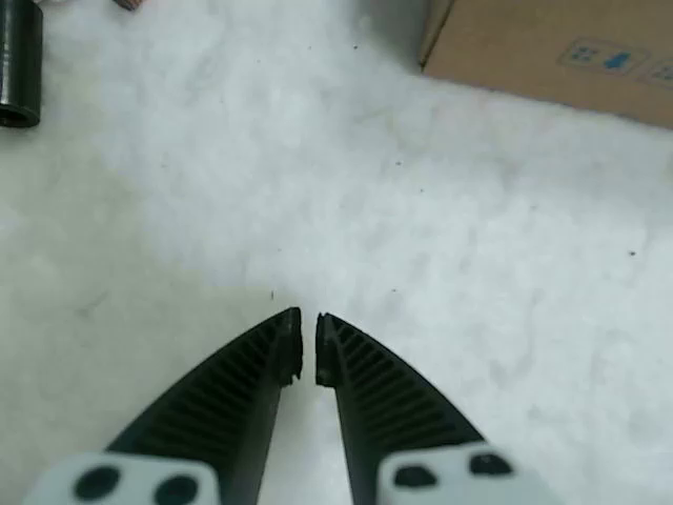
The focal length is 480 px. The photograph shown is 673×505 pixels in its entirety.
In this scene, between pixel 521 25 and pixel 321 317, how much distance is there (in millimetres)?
83

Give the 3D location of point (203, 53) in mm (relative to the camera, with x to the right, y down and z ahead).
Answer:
(-38, -57, 141)

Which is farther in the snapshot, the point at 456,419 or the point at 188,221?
the point at 188,221

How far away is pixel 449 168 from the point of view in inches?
5.36

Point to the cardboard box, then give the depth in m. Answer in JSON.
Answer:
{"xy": [546, 47], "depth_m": 0.117}

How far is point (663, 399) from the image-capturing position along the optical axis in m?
0.129

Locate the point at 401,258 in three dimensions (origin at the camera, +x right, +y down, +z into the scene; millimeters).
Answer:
(19, 4, 134)

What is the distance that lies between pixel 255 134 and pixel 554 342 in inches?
4.00

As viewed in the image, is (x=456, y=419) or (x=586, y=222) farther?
(x=586, y=222)

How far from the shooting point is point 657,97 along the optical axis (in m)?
0.126

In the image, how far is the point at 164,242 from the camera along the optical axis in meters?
0.135

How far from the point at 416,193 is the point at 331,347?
0.168 feet

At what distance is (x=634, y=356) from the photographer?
5.12 inches

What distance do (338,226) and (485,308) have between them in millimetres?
46

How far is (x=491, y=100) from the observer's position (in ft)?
0.454

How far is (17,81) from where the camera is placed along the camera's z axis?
0.417 feet

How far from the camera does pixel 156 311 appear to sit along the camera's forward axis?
0.133 m

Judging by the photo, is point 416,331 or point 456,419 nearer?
point 456,419
